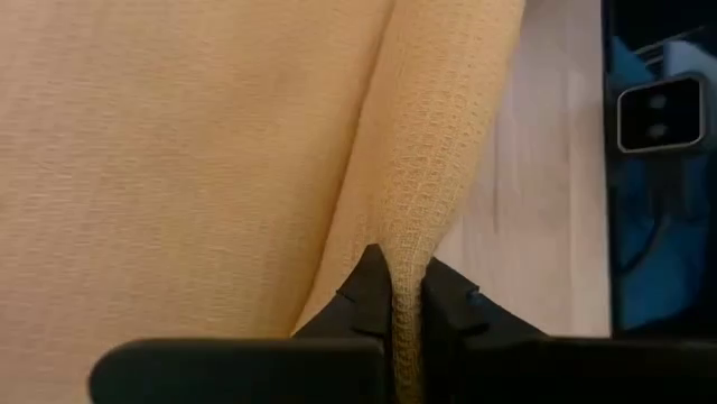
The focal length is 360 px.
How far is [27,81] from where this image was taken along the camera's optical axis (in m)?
0.103

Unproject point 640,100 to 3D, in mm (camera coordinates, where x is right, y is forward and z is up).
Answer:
(189, 244, 72)

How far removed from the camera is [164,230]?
0.117 m

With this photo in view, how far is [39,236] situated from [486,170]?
190 mm

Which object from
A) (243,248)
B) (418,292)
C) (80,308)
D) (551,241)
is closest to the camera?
(418,292)

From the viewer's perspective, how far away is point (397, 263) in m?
0.091

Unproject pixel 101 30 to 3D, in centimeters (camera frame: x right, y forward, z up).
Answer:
(-8.2, 11.3, 5.5)

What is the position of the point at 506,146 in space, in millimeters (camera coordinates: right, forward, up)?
(85, 211, 35)

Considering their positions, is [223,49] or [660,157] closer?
[223,49]

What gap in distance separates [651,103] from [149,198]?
29.5cm

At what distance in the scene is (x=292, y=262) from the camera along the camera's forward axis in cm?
13.9

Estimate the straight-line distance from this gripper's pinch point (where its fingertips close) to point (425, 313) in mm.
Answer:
30

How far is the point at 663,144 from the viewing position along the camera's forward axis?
0.758 feet

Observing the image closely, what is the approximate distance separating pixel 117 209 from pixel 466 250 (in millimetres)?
152

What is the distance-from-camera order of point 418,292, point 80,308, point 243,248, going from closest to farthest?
point 418,292, point 80,308, point 243,248

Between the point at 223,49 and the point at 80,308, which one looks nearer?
the point at 80,308

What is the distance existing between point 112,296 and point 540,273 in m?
0.213

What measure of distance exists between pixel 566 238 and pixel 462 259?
96 millimetres

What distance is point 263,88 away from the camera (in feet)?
0.454

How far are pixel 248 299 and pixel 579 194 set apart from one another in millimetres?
226

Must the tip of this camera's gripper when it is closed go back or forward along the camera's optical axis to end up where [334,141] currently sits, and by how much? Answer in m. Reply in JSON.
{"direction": "forward", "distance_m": 0.041}

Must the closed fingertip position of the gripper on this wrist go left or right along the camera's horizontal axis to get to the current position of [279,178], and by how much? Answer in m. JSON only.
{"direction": "left", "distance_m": 0.041}

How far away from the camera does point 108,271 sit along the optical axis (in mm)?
109

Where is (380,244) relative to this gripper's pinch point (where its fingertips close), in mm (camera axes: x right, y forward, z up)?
(-5, -8, 9)

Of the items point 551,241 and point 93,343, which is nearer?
point 93,343

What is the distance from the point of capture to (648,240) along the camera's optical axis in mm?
263

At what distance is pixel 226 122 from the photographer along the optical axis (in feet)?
0.428
